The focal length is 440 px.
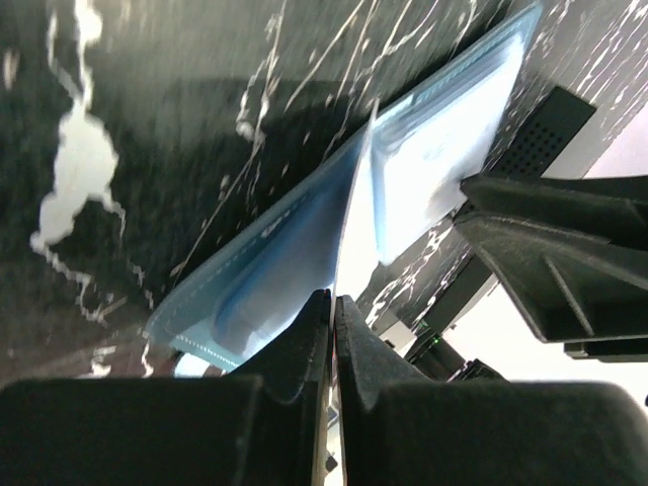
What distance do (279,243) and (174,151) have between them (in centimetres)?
5.9

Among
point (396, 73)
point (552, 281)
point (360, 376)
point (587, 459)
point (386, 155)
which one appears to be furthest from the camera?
point (552, 281)

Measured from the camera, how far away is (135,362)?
0.443 ft

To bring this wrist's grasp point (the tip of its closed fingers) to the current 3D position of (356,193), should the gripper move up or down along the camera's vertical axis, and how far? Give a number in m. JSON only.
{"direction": "up", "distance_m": 0.036}

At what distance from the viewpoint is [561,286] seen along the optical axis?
18.2cm

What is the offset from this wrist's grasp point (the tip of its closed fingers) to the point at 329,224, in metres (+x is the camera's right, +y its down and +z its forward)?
(-0.001, -0.026, 0.006)

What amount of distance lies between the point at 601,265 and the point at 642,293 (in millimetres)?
33

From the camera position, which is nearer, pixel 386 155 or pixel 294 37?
pixel 294 37

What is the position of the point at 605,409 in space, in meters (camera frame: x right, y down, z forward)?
(0.021, 0.012, 0.031)

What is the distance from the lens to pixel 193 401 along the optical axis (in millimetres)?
32

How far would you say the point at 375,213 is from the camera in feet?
0.580

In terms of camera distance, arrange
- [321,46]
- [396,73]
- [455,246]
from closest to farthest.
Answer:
[321,46] → [396,73] → [455,246]

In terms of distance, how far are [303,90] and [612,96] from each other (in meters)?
0.389

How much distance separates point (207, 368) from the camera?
0.170m

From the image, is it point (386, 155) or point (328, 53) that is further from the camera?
point (386, 155)

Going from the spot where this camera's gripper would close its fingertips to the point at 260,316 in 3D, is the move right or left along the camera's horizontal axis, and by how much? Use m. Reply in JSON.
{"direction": "left", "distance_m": 0.026}

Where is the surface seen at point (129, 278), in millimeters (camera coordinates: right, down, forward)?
(-47, 9, 107)

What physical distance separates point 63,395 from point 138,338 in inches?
3.99

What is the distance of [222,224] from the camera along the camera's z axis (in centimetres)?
11.7

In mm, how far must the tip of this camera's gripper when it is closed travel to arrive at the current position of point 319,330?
45

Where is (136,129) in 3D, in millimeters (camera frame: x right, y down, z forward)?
(-34, -21, 80)

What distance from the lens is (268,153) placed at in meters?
0.110

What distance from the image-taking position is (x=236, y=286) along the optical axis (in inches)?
5.63

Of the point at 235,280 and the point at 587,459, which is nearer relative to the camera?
the point at 587,459

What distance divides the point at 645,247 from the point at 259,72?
0.595 feet

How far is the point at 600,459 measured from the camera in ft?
0.095

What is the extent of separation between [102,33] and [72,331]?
0.071m
